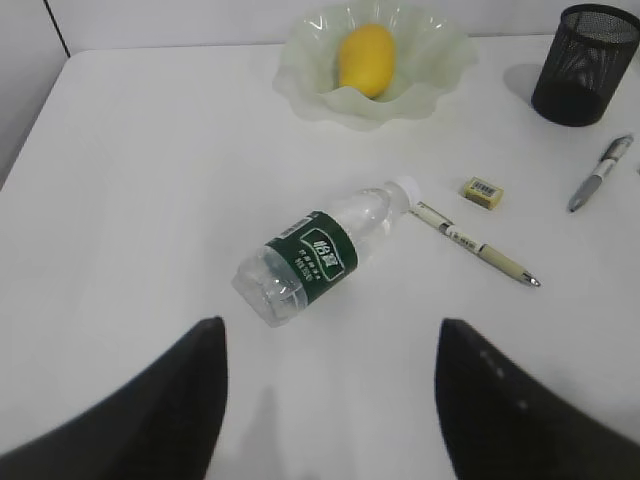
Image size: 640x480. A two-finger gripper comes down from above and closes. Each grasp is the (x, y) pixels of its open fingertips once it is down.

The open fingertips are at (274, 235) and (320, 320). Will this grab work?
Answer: Yes

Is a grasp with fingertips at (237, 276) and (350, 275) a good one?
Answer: No

